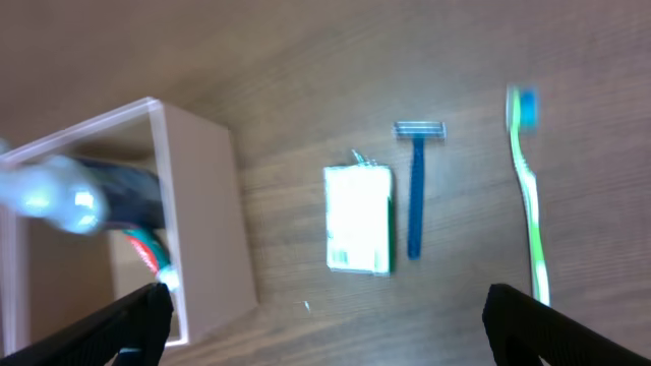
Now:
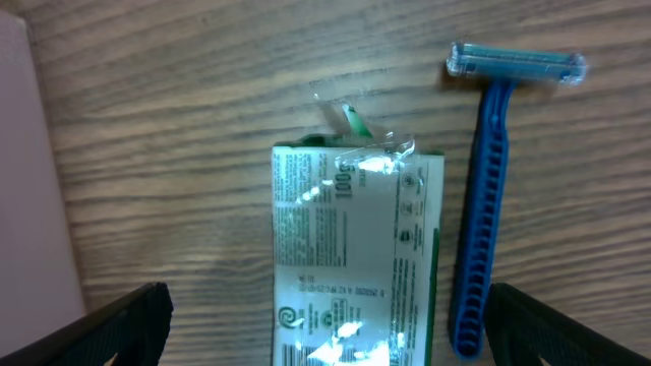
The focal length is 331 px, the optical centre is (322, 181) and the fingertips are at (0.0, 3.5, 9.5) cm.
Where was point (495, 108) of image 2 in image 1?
[419, 149]
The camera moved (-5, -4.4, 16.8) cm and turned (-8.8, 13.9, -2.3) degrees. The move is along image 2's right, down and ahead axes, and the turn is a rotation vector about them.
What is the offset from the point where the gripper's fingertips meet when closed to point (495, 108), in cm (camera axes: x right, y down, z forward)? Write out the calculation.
In image 1: (419, 149)
Lens distortion: small
Without the rotation = (419, 149) rotated by (8.8, -13.9, 2.3) degrees = (340, 101)
Parallax in x = 340 - 495 = -155 px
Pixels from centre = 340 - 322 = 18 px
Depth = (focal length × move right - pixels from centre × move ahead) / parallax = (331 × (-5) - 18 × 16.8) / (-155) = (-1655 - 302.4) / (-155) = -1957.4 / (-155) = 12.6 cm
Right of the camera = (x - centre x) × depth / focal length = (495 - 322) × 12.6 / 331 = 6.6 cm
Down from the camera = (y - centre y) × depth / focal length = (108 - 181) × 12.6 / 331 = -2.8 cm
Offset = (right, down, depth) - fingertips = (6.6, -2.8, 12.6) - (0.0, 3.5, 9.5) = (6.6, -6.3, 3.1) cm
Would the fingertips close on that exact spot? no
